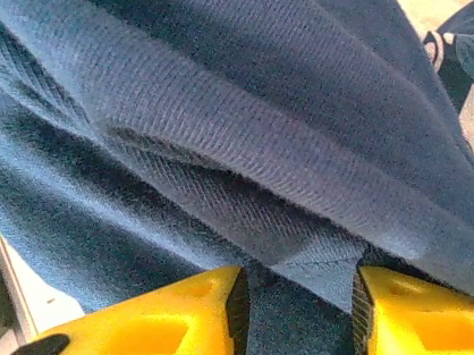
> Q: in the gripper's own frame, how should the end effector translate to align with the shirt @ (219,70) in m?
0.013 to the left and 0.049 up
